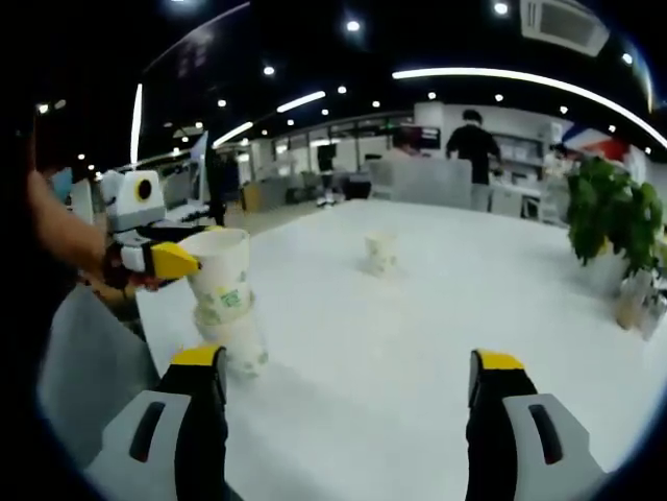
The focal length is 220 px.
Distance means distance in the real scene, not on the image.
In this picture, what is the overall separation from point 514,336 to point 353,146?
619.2cm

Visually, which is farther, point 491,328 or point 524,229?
point 524,229

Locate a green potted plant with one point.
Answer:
(613,224)

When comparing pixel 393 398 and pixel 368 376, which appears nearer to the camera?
pixel 393 398

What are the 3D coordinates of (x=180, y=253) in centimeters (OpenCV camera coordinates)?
(-12.7, 0.0, 13.7)

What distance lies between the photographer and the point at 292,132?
527.0 centimetres

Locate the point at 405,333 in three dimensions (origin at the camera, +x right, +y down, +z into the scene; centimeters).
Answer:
(8.5, 11.1, 28.5)

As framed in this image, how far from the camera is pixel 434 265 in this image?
46.4 cm

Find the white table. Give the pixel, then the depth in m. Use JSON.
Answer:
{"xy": [438, 303], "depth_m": 0.339}

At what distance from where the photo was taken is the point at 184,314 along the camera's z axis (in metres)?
0.336

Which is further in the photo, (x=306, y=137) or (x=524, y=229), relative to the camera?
(x=306, y=137)

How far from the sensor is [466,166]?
932 millimetres

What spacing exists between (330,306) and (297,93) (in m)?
4.964

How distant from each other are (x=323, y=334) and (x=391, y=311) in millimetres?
113

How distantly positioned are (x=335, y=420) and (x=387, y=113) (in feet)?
20.165

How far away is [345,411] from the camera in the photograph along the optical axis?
0.183 metres

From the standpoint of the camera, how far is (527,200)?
189.7cm

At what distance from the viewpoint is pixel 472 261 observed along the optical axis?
465mm

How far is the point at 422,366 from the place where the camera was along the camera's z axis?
0.745 feet
